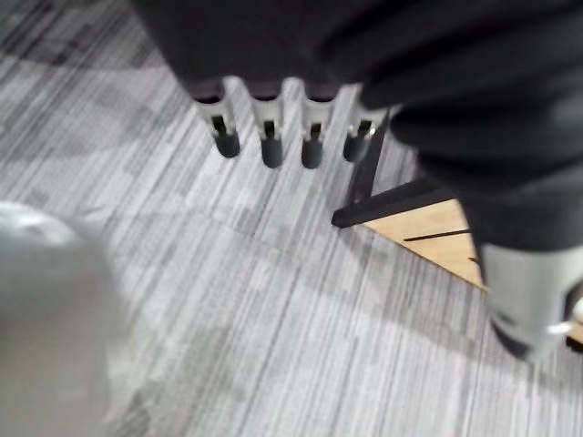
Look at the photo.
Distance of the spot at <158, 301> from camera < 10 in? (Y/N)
N
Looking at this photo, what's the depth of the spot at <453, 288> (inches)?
31.9 in
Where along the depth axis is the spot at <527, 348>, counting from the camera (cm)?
12.1 cm
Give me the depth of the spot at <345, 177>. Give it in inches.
27.9 in
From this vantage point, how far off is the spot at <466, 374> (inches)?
30.7 in
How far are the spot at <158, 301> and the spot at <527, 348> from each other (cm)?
52.8 cm
